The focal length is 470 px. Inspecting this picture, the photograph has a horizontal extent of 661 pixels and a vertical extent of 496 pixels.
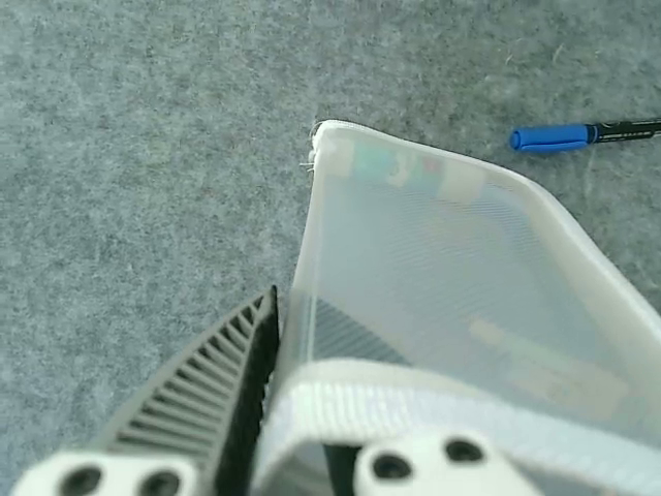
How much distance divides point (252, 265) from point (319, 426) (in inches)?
6.56

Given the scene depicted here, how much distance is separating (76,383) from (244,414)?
0.194 meters

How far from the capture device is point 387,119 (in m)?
0.244

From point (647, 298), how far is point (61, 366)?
1.014 ft

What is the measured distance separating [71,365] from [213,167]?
0.416 ft

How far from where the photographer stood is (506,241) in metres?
0.229

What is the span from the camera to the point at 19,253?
243 millimetres

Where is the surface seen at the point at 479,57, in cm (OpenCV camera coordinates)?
(7.8, -10.1, 24.4)

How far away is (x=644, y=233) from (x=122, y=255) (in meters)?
0.274

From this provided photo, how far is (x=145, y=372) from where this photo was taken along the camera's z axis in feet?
0.806

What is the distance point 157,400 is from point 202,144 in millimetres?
178

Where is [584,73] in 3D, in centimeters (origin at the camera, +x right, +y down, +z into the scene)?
(13.3, -9.2, 24.4)

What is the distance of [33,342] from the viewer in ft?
0.800

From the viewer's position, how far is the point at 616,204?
245mm

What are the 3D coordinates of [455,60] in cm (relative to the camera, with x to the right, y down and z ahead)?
(6.6, -9.9, 24.4)

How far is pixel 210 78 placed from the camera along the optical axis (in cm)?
24.3

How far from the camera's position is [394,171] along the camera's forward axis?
0.236 meters

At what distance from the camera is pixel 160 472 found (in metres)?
0.071
